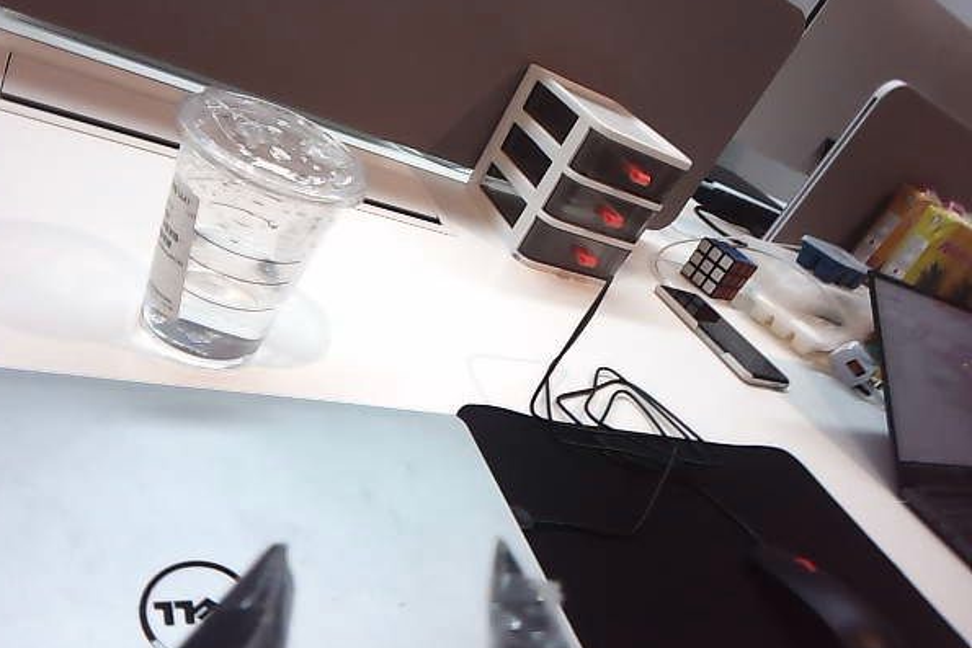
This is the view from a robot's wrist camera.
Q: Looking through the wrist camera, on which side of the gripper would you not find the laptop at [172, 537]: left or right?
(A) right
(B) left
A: (A)
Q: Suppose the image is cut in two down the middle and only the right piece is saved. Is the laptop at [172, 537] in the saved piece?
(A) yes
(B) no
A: (B)
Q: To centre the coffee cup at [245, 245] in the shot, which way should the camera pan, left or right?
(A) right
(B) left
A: (B)
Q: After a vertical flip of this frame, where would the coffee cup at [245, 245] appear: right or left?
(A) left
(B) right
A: (A)
